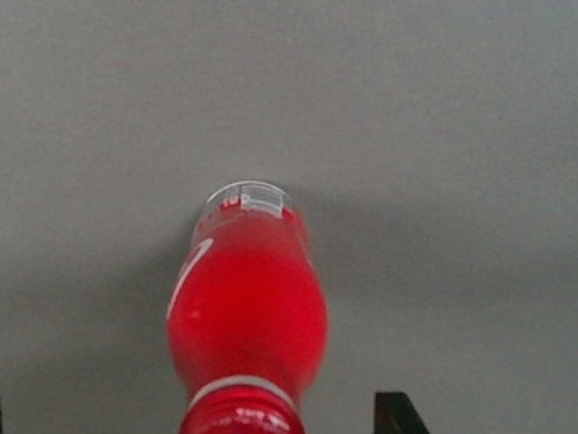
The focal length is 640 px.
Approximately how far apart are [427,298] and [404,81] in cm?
10.5

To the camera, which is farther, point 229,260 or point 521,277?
point 521,277

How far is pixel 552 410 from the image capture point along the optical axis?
33.7 cm

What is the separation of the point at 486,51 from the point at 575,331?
144mm

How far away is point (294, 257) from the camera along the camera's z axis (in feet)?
0.68

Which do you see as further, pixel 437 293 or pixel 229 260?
pixel 437 293

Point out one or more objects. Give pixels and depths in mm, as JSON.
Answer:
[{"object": "bottle", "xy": [245, 352], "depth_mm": 155}]

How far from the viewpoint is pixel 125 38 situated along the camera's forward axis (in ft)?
0.91

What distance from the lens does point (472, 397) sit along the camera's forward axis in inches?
13.06

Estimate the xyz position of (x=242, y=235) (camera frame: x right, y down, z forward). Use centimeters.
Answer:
(-1.6, 0.6, 21.5)

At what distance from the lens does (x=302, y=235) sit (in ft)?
0.89

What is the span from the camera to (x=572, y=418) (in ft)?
1.11

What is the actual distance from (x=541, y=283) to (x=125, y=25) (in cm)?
23.1

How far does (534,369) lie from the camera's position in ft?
1.08

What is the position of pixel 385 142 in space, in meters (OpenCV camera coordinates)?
(0.043, -0.035, 0.297)

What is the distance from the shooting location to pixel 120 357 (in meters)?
0.32

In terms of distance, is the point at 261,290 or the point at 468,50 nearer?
the point at 261,290

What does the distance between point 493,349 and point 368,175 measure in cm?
10.9
